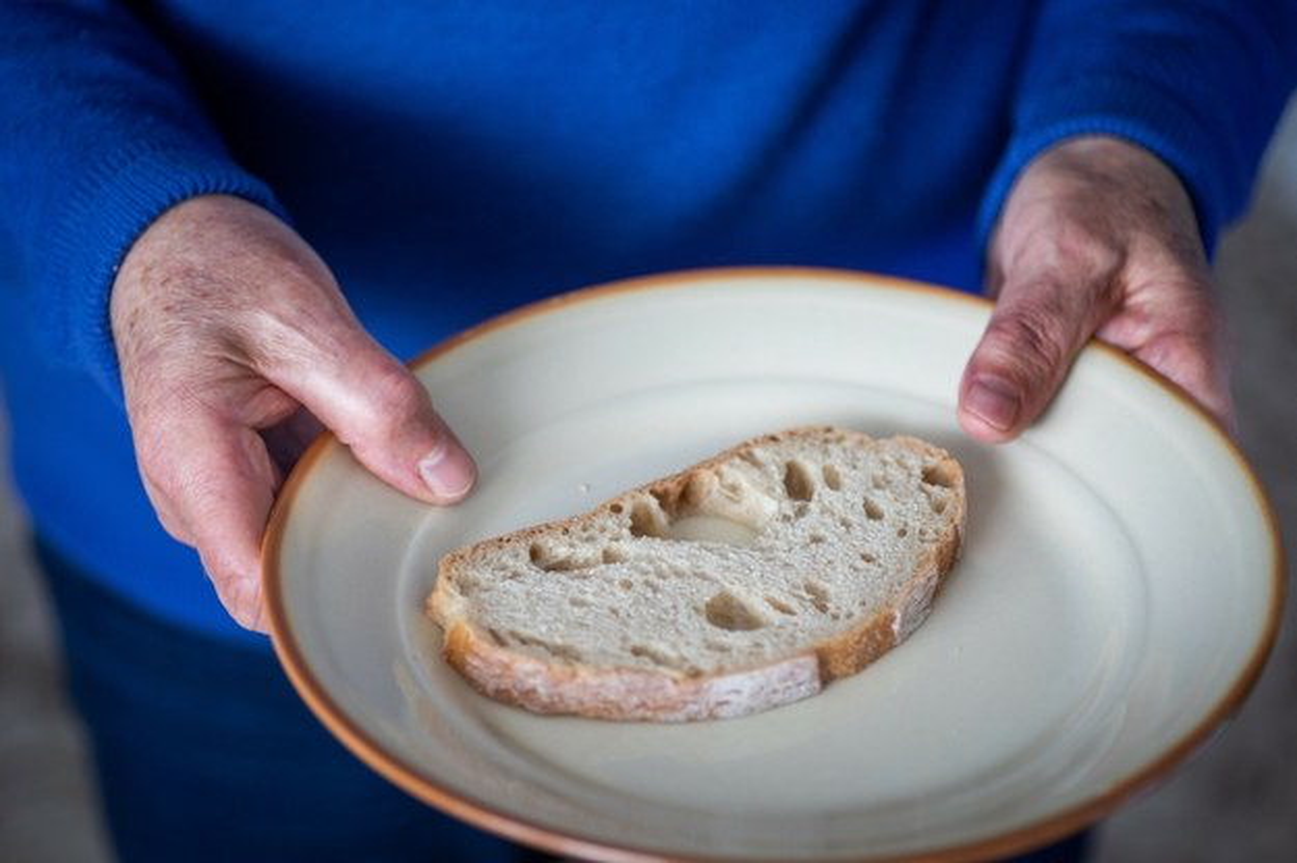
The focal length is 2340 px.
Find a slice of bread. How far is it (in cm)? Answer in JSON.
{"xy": [710, 581], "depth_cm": 59.1}
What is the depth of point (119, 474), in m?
0.724
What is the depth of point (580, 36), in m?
0.675
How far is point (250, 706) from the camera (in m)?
0.756
